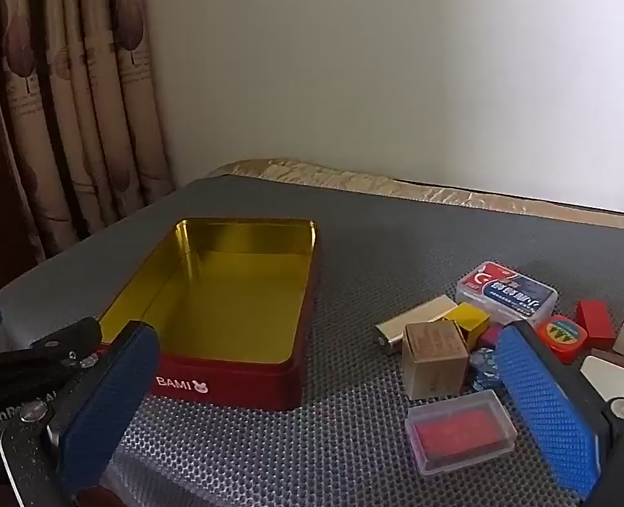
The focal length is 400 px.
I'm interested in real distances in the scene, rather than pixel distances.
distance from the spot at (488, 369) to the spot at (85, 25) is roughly 96.9cm
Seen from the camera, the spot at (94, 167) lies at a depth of 82.0cm.
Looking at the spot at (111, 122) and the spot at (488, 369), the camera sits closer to the spot at (488, 369).
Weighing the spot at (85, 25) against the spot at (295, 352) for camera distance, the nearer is the spot at (295, 352).
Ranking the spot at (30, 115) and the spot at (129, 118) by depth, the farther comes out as the spot at (129, 118).
